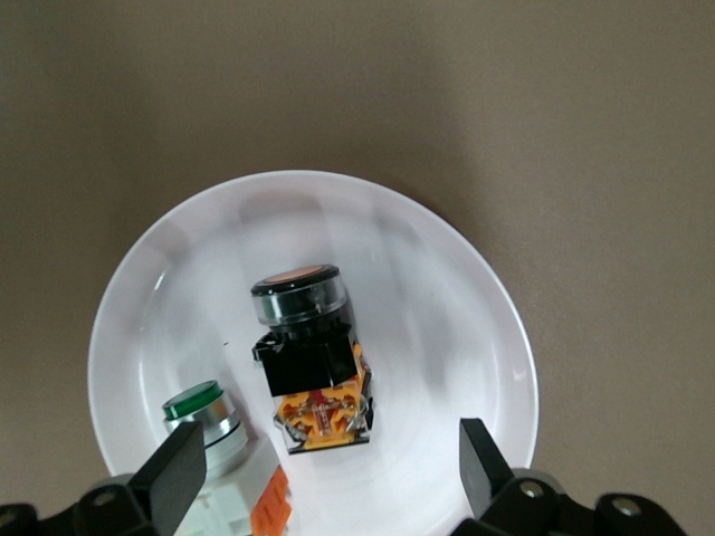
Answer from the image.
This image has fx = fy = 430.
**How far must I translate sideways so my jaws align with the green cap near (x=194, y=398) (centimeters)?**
left by 5.5

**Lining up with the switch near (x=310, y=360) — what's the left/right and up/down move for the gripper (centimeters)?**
left by 0.8 / up by 2.6

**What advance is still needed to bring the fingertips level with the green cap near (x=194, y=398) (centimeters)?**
0.8

